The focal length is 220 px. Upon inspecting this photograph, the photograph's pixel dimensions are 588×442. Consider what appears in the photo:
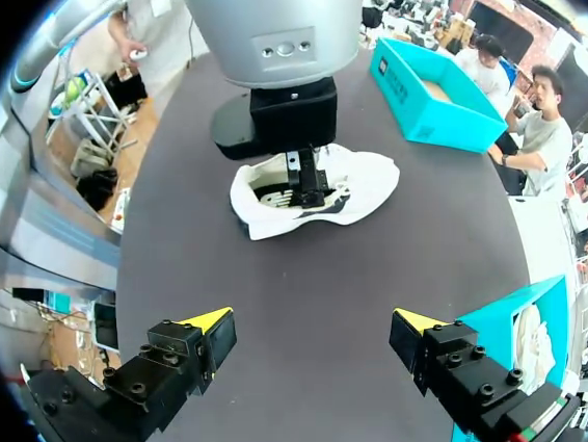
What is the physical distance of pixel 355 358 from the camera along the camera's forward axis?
27.9 cm

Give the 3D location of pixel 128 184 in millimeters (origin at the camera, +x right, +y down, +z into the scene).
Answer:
(-1293, -298, 1326)

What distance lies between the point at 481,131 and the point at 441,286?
41.8 centimetres

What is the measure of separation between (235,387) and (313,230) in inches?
11.48

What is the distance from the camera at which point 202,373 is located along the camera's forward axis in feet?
0.22

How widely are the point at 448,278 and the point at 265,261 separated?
33.5 cm

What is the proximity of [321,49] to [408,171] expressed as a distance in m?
0.40

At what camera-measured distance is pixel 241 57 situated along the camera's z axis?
0.09m

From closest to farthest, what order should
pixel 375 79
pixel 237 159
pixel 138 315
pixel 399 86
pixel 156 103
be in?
pixel 237 159 → pixel 138 315 → pixel 399 86 → pixel 375 79 → pixel 156 103

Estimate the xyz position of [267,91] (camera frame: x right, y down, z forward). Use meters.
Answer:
(-0.021, -0.094, 0.137)

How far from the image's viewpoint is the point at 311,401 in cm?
25.1

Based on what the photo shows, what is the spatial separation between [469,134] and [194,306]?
71.0 centimetres

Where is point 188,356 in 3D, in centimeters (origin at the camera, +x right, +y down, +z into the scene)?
(-4.0, 4.8, 6.1)

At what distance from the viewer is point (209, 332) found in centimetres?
8.0

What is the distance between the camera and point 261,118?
14.8 cm

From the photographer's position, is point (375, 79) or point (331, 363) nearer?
point (331, 363)

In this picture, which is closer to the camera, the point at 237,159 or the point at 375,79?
the point at 237,159

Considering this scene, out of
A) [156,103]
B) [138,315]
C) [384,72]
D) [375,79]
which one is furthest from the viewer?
[156,103]

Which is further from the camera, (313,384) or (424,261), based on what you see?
(424,261)

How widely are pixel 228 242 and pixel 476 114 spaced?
59.6 cm

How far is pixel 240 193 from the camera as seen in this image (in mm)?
280

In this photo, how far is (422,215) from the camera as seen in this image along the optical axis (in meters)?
0.37

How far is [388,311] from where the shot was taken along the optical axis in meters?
0.31
